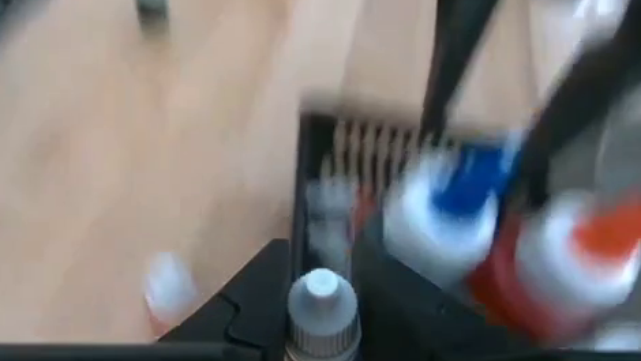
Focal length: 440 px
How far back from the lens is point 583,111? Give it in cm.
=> I'd say 15.3 centimetres.
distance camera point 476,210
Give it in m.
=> I'd say 0.116 metres.
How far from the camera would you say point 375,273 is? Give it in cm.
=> Roughly 8.6 centimetres from the viewpoint.
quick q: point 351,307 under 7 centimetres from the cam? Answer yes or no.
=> no
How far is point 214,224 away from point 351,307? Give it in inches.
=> It comes to 5.3 inches.
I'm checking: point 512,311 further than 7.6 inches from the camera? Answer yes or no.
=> no
